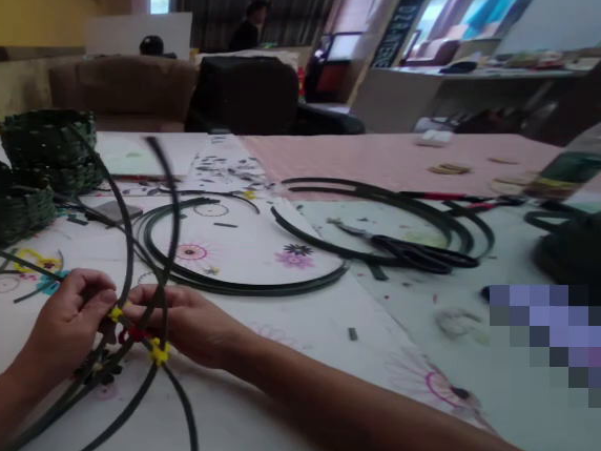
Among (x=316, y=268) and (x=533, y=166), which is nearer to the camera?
(x=316, y=268)

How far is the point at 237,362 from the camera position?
275 millimetres

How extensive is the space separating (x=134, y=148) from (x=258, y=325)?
0.744 m

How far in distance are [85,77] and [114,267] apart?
1.550m

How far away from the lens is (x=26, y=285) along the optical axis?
32.8 cm

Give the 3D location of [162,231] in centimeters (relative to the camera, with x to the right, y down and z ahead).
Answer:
(-20.7, 1.1, 52.1)

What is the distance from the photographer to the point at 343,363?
1.253 ft

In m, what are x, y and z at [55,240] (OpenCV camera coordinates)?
(-0.366, 0.029, 0.433)

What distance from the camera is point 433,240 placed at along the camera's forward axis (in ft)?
2.338

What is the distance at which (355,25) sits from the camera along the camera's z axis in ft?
18.813

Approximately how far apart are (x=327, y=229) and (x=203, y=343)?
0.436 m

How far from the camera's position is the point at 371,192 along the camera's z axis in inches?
34.24

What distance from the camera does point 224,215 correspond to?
634 mm

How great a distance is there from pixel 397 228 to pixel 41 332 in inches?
25.15

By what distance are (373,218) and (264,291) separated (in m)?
0.365

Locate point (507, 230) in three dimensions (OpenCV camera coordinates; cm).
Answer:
(30.5, 1.7, 79.4)

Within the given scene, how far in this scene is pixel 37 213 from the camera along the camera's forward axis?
0.407 meters

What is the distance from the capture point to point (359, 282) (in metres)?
0.535

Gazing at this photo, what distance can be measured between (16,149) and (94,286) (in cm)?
45.4

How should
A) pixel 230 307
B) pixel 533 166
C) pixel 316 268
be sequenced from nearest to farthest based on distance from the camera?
pixel 230 307 → pixel 316 268 → pixel 533 166

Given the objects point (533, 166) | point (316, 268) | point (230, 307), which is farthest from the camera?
point (533, 166)

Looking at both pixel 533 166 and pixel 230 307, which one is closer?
pixel 230 307
